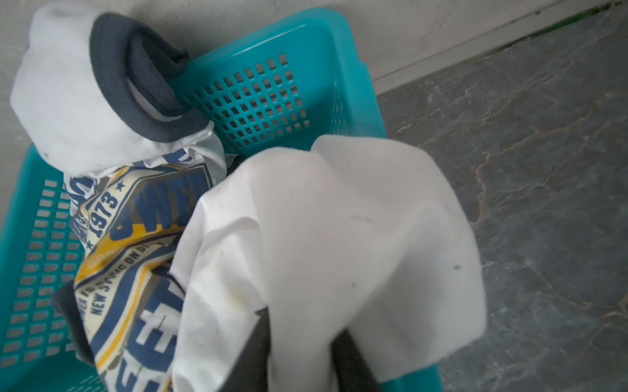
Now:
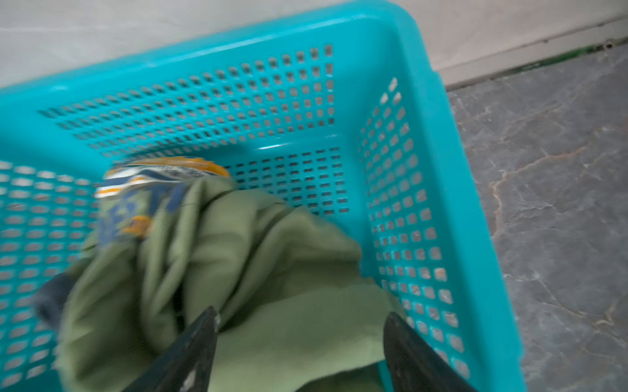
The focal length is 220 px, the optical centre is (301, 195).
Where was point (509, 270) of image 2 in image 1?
[495, 258]
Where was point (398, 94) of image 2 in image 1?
[339, 89]
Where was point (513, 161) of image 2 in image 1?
[497, 142]
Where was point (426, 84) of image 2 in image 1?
[354, 74]
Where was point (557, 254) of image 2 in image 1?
[553, 238]
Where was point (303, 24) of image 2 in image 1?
[255, 41]
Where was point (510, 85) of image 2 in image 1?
[492, 64]
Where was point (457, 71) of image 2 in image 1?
[434, 59]
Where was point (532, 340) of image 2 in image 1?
[525, 333]
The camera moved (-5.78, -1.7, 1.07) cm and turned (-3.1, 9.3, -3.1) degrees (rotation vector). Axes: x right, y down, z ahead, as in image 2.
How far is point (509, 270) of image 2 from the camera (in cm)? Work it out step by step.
Same point in image 1: (495, 258)
Lens distortion: small
With the camera's turn undone = (495, 258) rotated by (3.1, -9.3, 3.1) degrees = (434, 247)
Shift in x = 434 - 509 = -75 px
Pixels from centre = 434 - 301 = 133 px
Depth = (focal length × move right - pixels from centre × move ahead) / shift = (220 × (-5.78) - 133 × 1.07) / (-75) = (-1271.6 - 142.31) / (-75) = -1413.91 / (-75) = 18.9 cm
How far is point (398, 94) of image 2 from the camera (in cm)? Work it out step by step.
Same point in image 1: (339, 89)
Lens distortion: small
With the camera's turn undone = (339, 89) rotated by (3.1, -9.3, 3.1) degrees = (310, 77)
Shift in x = 310 - 398 = -88 px
Pixels from centre = 310 - 301 = 9 px
Depth = (focal length × move right - pixels from centre × move ahead) / shift = (220 × (-5.78) - 9 × 1.07) / (-88) = (-1271.6 - 9.63) / (-88) = -1281.23 / (-88) = 14.6 cm
